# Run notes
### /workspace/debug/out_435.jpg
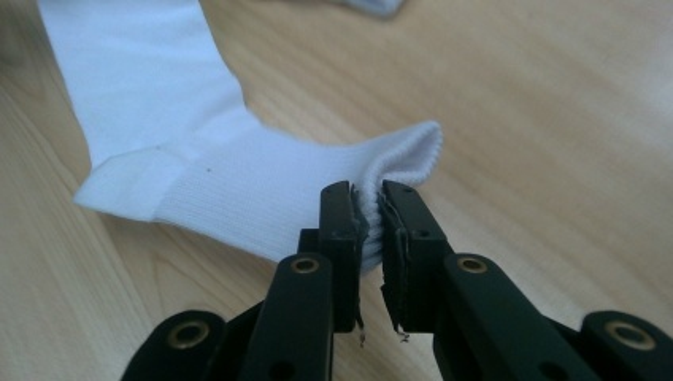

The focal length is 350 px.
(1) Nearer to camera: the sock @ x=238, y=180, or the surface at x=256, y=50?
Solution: The sock @ x=238, y=180
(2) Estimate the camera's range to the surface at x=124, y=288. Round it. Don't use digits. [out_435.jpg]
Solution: Fifteen centimetres
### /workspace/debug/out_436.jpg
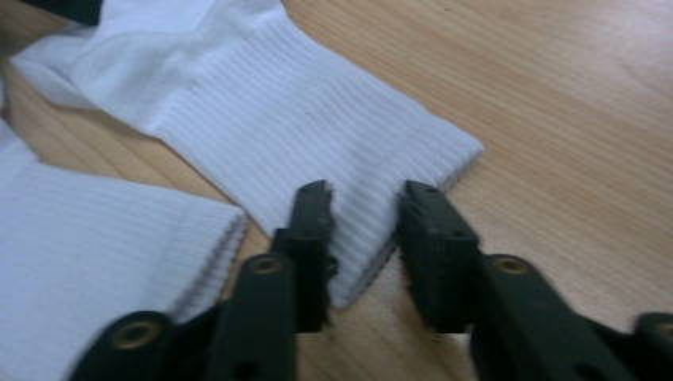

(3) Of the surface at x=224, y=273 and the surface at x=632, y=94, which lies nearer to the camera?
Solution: The surface at x=224, y=273
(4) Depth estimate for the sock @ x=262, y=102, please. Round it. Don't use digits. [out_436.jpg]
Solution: Thirteen centimetres
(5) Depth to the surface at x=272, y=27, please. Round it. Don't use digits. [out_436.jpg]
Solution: Fourteen centimetres
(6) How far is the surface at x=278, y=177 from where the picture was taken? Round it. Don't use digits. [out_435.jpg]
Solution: Sixteen centimetres
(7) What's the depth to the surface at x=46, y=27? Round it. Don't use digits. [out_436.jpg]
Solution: Eighteen centimetres
